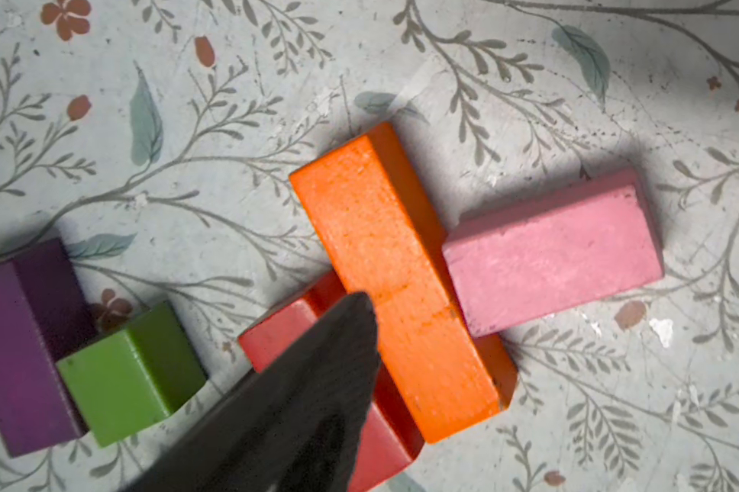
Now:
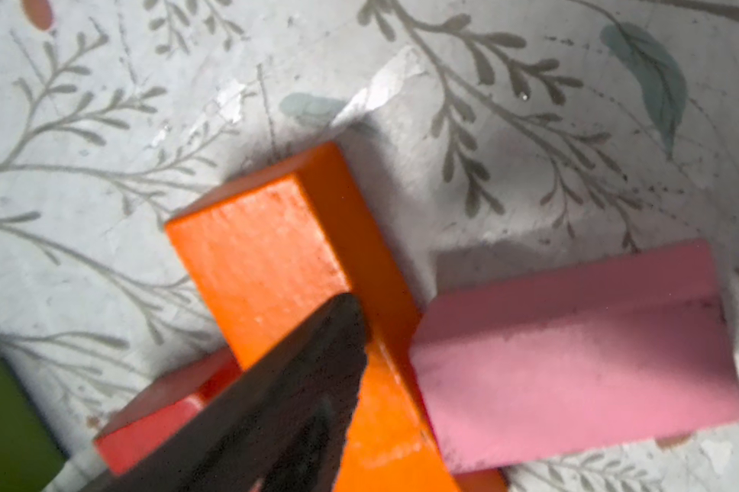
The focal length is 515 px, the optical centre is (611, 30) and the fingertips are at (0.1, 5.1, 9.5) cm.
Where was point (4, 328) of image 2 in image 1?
[170, 278]
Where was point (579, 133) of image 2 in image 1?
[544, 100]
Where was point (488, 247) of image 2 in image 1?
[491, 186]
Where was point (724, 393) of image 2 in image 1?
[648, 258]
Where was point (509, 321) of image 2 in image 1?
[504, 222]
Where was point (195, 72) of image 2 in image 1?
[301, 84]
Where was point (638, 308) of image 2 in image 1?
[587, 204]
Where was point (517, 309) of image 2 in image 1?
[510, 217]
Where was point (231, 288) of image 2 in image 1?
[327, 216]
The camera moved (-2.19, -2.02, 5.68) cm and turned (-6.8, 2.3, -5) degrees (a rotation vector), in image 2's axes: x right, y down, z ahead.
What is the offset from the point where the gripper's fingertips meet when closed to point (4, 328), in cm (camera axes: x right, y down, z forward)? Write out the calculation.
Same point in image 1: (170, 278)
Lens distortion: small
Without the rotation = (170, 278) rotated by (6.8, -2.3, 5) degrees = (137, 175)
Parallax in y = 175 - 328 = -153 px
Pixels from centre = 175 - 30 = 145 px
Depth = (focal length · move down - pixels from centre · move ahead) / parallax = (515 · (-2.02) - 145 · 5.68) / (-153) = (-1040.3 - 823.6) / (-153) = -1863.9 / (-153) = 12.2 cm
Right of the camera ≈ -14.5 cm
Down from the camera ≈ 6.6 cm
Offset = (right, down, depth) - fingertips = (-14.5, 6.6, 12.2) - (0.1, 5.1, 9.5) = (-14.6, 1.5, 2.7) cm
Between the fingers? no
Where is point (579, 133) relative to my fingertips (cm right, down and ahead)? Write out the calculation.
Same point in image 1: (544, 100)
Lens distortion: small
Without the rotation = (544, 100) rotated by (6.8, -2.3, 5) degrees = (520, 32)
Parallax in y = 32 - 133 = -101 px
Pixels from centre = 32 - 30 = 2 px
Depth = (focal length · move down - pixels from centre · move ahead) / parallax = (515 · (-2.02) - 2 · 5.68) / (-101) = (-1040.3 - 11.36) / (-101) = -1051.66 / (-101) = 10.4 cm
Right of the camera ≈ -0.6 cm
Down from the camera ≈ 1.9 cm
Offset = (right, down, depth) - fingertips = (-0.6, 1.9, 10.4) - (0.1, 5.1, 9.5) = (-0.7, -3.2, 0.9) cm
Between the fingers? no
